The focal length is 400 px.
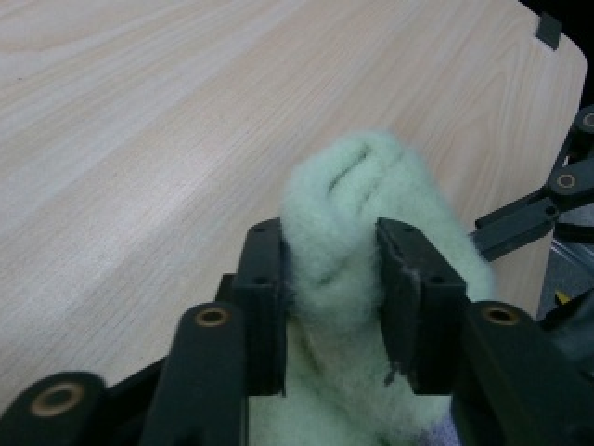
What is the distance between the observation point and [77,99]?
160 mm

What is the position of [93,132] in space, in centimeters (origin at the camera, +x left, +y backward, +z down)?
(7.9, -15.6, -3.5)

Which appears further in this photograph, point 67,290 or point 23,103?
point 23,103

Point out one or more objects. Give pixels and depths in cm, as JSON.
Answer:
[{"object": "toy", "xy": [351, 186], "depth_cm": 9.5}]

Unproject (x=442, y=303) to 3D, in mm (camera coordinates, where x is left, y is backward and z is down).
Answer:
(-26, -70, 14)

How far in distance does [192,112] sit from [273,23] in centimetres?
8.5

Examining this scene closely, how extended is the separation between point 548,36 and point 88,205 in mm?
363

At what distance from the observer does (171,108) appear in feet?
0.569

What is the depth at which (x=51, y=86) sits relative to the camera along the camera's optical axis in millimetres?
158

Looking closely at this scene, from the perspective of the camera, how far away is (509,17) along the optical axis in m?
0.322

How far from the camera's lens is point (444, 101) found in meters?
0.242

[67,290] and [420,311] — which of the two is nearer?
[420,311]

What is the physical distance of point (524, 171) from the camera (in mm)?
236

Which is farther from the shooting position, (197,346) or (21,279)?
(21,279)

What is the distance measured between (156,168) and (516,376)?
14.1 centimetres

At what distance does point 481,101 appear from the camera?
254 mm

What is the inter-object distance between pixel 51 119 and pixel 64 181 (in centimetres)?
2.8

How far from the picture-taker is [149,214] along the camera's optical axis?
148 mm
